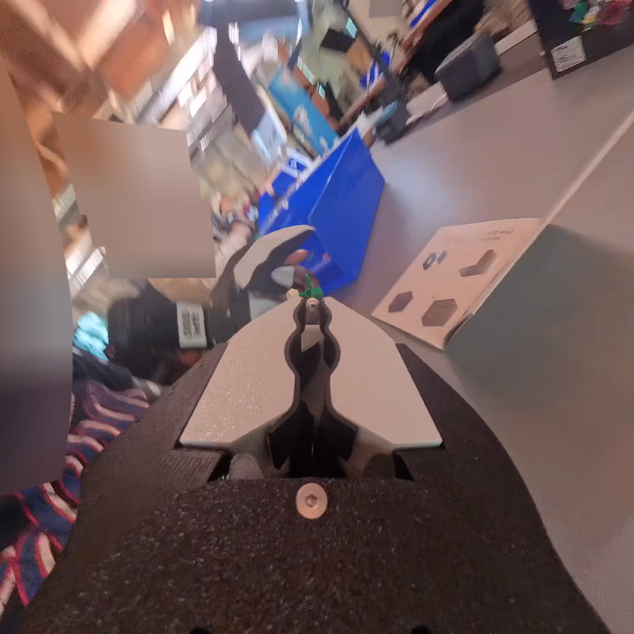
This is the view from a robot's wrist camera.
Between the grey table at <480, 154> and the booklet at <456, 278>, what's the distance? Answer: 8 inches
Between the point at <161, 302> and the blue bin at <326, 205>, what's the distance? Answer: 9 inches
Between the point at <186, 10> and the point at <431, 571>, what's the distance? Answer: 238 inches
